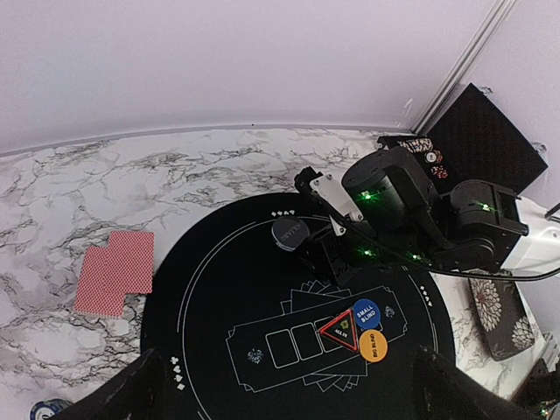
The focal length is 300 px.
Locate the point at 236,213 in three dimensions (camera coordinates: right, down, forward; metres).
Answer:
(-0.075, -0.004, 0.451)

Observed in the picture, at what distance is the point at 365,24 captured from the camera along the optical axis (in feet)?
1.607

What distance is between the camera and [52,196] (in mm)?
363

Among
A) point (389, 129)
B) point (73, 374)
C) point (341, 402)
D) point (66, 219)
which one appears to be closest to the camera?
point (73, 374)

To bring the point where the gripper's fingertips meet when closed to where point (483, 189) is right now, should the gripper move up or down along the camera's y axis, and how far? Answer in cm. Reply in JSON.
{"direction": "up", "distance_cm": 7.9}

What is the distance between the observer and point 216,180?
0.479 metres

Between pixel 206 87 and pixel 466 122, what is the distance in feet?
2.109

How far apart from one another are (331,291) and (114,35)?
51.2cm

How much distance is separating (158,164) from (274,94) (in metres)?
0.275

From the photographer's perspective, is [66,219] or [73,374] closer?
[73,374]

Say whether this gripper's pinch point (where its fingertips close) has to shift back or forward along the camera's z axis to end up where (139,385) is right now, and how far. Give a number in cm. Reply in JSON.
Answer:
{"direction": "back", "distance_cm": 1.9}

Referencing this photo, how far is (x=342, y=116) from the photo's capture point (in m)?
0.700

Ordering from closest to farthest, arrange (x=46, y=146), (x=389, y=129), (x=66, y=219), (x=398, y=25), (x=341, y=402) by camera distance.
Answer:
(x=341, y=402), (x=66, y=219), (x=46, y=146), (x=398, y=25), (x=389, y=129)

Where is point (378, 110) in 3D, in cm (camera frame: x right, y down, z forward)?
(24.9, -28.1, 73.2)

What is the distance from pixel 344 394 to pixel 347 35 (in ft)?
2.024

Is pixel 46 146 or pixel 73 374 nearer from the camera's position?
pixel 73 374

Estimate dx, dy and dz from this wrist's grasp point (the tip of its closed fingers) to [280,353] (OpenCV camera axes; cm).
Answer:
(-0.7, 11.9, 25.2)

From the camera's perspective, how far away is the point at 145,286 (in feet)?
1.074

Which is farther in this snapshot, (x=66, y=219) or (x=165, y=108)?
(x=165, y=108)

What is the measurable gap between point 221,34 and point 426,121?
2.199 ft

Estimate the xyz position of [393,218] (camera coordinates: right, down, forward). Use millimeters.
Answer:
(98, 2, 258)

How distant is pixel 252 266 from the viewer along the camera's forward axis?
1.333ft

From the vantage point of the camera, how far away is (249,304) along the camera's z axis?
372 millimetres

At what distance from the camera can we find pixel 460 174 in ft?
2.258

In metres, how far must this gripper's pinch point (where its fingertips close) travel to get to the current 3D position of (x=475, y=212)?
0.218

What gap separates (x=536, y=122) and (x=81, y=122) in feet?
3.288

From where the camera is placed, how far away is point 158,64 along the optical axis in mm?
418
